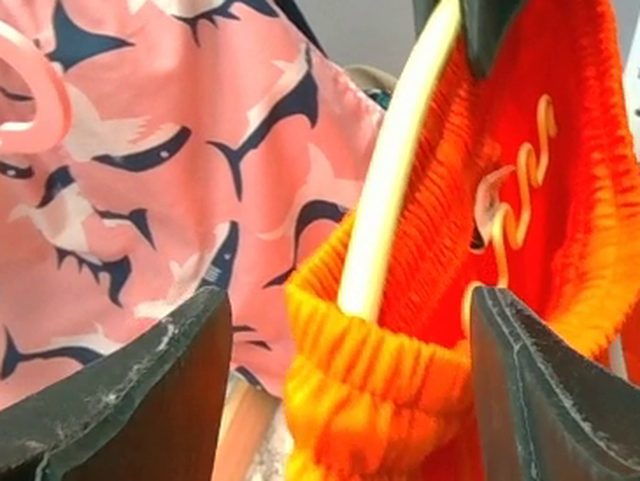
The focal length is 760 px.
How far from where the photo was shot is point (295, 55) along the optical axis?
20.78 inches

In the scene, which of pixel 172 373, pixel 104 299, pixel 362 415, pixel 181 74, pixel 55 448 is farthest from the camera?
pixel 104 299

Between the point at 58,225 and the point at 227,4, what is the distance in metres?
0.219

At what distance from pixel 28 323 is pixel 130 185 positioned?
17.5cm

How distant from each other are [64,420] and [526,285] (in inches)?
10.13

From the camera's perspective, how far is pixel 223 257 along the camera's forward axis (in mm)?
587

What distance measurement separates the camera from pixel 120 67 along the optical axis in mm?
496

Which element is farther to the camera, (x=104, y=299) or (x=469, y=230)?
(x=104, y=299)

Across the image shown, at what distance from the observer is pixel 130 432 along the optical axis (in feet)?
0.298

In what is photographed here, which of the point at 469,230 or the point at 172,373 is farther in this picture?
the point at 469,230

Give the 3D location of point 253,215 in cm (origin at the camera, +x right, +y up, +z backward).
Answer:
(-4.7, 1.9, -56.4)

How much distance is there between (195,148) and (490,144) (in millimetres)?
287

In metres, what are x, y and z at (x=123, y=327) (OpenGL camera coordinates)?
(-0.151, -0.067, -0.611)

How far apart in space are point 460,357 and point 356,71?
2.625 feet

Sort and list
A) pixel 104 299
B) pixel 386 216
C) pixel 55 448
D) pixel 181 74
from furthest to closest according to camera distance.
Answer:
pixel 104 299, pixel 181 74, pixel 386 216, pixel 55 448

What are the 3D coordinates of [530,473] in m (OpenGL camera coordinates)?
(0.026, -0.029, -0.093)

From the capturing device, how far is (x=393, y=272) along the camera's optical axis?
0.762 ft

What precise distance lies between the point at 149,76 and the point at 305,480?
1.244 ft

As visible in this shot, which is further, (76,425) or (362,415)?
(362,415)

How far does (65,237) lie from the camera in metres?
0.606

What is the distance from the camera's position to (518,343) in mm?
109

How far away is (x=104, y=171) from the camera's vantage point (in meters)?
0.545

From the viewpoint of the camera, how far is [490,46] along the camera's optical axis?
0.845 ft
